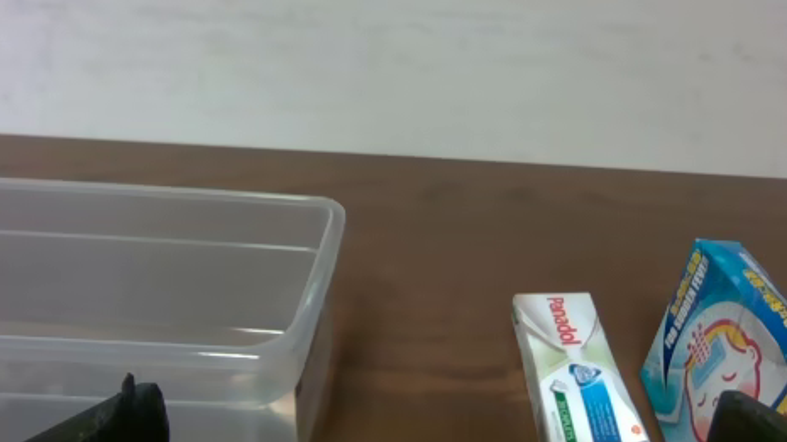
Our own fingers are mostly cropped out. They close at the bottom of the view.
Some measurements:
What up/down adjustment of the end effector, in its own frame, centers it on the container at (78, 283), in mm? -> down by 99 mm
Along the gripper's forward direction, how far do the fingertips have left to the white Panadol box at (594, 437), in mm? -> 133 mm
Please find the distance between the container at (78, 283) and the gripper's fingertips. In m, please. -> 0.330 m
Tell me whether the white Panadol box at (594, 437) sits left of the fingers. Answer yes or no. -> no
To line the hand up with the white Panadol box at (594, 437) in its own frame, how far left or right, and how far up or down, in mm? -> right by 77 mm, then down by 134 mm
